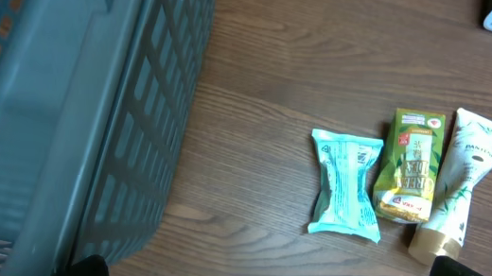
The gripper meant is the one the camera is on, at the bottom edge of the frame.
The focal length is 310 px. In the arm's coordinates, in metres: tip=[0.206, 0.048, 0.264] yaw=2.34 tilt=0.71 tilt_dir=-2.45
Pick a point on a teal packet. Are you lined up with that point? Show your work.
Teal packet: pixel (347, 152)
Going straight down, the gripper lands at: (245, 251)
Offset right in the image ≈ 0.118 m
Offset up in the image ≈ 0.116 m
Image right, in the arm's axes = (cos(yaw), sin(yaw)) = (cos(2.34), sin(2.34)) = (-0.696, 0.718)
Image up, in the arm's axes = (-sin(yaw), cos(yaw)) = (-0.718, -0.696)
Move = offset right × image right + offset up × image up = 0.118 × (-0.696, 0.718) + 0.116 × (-0.718, -0.696) = (-0.165, 0.004) m
New position = tip + move = (0.206, 0.048) + (-0.165, 0.004) = (0.041, 0.052) m
Distance to move = √((-0.165)² + 0.004²) = 0.165 m
Lined up (within 0.02 m)? 0.165 ≥ 0.02, so no
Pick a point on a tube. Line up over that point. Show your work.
Tube: pixel (483, 140)
Going straight down, the gripper lands at: (245, 251)
Offset right in the image ≈ 0.286 m
Offset up in the image ≈ 0.133 m
Image right, in the arm's axes = (cos(yaw), sin(yaw)) = (cos(2.34), sin(2.34)) = (-0.696, 0.718)
Image up, in the arm's axes = (-sin(yaw), cos(yaw)) = (-0.718, -0.696)
Move = offset right × image right + offset up × image up = 0.286 × (-0.696, 0.718) + 0.133 × (-0.718, -0.696) = (-0.295, 0.113) m
New position = tip + move = (0.206, 0.048) + (-0.295, 0.113) = (-0.089, 0.161) m
Distance to move = √((-0.295)² + 0.113²) = 0.316 m
Lined up before the move (within 0.02 m)? 0.316 ≥ 0.02, so no
